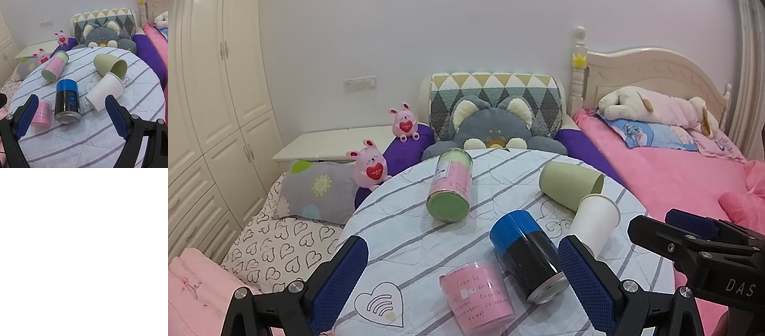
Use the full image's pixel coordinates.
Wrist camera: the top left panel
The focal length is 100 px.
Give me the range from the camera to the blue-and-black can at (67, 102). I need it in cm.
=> Around 23 cm
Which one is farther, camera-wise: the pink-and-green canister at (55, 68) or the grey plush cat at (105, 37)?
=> The grey plush cat
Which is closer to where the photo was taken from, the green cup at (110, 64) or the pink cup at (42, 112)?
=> The pink cup
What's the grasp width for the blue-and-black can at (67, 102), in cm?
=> Around 6 cm
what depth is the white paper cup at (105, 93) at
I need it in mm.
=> Around 228 mm
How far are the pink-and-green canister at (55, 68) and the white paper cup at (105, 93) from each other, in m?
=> Around 0.22 m
